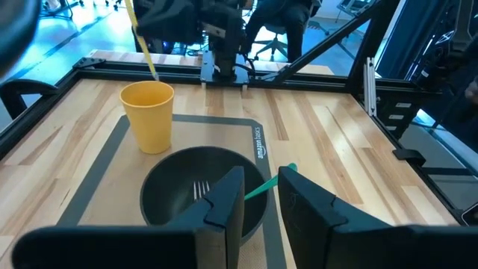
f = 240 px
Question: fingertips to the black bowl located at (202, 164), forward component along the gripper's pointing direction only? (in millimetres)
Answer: 225 mm

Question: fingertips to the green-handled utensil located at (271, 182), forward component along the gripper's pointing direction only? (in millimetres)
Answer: 164 mm

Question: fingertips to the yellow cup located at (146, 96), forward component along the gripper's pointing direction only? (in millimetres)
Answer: 315 mm

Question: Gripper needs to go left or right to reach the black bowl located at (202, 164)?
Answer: left

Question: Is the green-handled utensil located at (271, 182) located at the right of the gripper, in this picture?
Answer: yes

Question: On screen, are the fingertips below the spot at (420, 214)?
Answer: no

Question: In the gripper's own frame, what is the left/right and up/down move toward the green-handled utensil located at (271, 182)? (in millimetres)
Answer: right by 27 mm, down by 99 mm

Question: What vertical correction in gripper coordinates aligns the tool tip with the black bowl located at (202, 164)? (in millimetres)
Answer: down by 104 mm

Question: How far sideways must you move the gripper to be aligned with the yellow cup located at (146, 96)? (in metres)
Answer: left by 0.172 m

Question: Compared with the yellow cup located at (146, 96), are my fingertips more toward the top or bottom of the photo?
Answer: bottom

